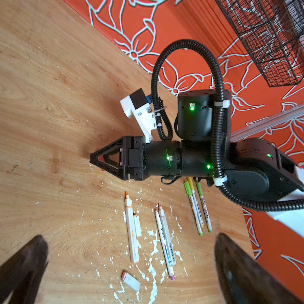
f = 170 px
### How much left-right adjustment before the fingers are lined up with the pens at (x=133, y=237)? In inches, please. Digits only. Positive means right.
0.5

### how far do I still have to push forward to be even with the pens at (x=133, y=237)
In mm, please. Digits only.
160

